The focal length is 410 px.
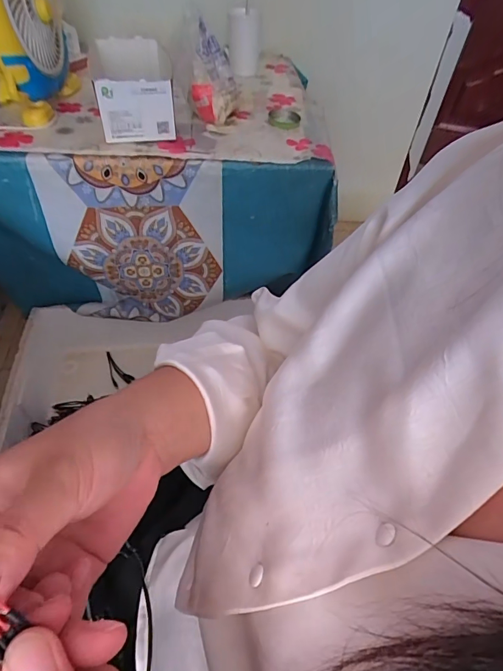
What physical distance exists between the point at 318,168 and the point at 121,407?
2.069 ft

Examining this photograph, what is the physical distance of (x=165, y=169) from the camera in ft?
2.306

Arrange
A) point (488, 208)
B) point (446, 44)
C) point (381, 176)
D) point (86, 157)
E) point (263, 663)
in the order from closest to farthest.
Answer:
point (263, 663) < point (488, 208) < point (86, 157) < point (446, 44) < point (381, 176)

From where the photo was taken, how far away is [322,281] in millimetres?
314

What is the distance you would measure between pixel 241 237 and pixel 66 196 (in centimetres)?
31.9

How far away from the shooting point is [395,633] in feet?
0.540

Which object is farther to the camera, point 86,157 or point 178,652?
point 86,157

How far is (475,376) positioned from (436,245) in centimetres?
8.4

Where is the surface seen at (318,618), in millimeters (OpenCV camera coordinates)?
(30, 127, 186)

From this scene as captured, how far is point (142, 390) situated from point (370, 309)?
0.146 m

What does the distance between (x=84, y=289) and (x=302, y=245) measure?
50.4 centimetres

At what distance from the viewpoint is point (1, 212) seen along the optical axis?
74.5cm

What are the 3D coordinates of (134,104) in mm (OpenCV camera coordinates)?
(-192, -379, 675)

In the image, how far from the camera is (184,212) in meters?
0.765

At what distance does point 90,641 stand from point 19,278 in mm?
891

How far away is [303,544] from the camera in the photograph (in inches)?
8.14

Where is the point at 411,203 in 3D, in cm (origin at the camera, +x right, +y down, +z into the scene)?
(9.3, -7.7, 23.9)

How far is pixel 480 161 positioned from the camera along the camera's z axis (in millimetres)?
223

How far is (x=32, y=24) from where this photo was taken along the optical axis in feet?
2.190

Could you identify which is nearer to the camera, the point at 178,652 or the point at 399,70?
the point at 178,652

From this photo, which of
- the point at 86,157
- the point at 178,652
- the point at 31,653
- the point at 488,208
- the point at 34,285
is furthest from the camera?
the point at 34,285

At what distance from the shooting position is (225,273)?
86.7 centimetres

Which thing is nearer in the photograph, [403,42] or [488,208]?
[488,208]
